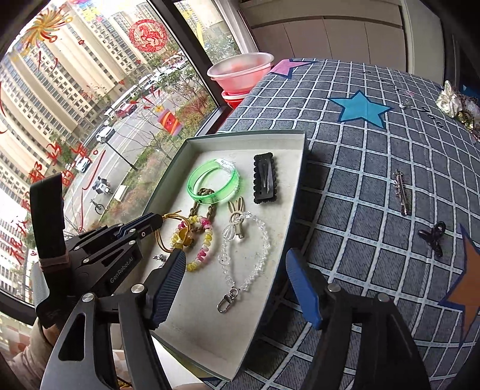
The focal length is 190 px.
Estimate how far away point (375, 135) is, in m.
0.197
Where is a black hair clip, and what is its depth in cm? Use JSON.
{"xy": [264, 167], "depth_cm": 23.9}
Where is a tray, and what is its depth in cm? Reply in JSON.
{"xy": [209, 339], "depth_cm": 16.1}
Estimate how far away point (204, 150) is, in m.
0.319
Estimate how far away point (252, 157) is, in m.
0.267
